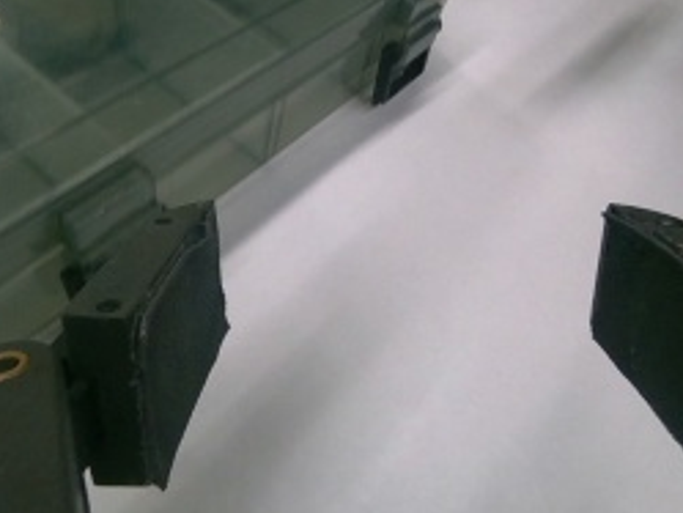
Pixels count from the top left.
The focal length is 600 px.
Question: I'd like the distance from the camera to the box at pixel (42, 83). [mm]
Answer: ~130 millimeters

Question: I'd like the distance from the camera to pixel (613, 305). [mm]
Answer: ~93 millimeters

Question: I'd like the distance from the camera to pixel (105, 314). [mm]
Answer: ~67 millimeters

